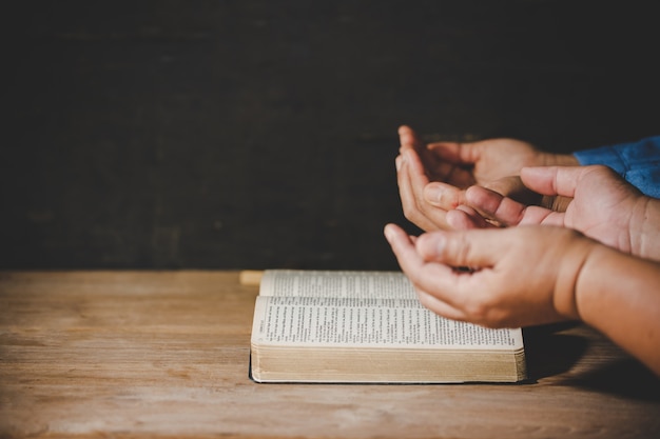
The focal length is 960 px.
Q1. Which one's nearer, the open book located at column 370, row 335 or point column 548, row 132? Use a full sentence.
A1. From the camera's viewpoint, the closer of the open book located at column 370, row 335 and point column 548, row 132 is the open book located at column 370, row 335.

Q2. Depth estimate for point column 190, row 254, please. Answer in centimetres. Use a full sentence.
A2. From the lens, point column 190, row 254 is about 102.8 cm away.

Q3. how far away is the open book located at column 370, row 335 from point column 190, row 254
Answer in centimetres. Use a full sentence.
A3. Taking depth into account, point column 190, row 254 and the open book located at column 370, row 335 are 34.1 cm apart.

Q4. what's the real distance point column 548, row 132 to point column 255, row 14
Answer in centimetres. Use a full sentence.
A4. Measured point to point, point column 548, row 132 and point column 255, row 14 are 32.1 cm apart.

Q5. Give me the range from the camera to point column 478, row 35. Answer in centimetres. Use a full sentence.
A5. Point column 478, row 35 has a depth from the camera of 95.8 cm.

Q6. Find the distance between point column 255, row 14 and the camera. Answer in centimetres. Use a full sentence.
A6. The camera's distance to point column 255, row 14 comes out to 94.8 cm.

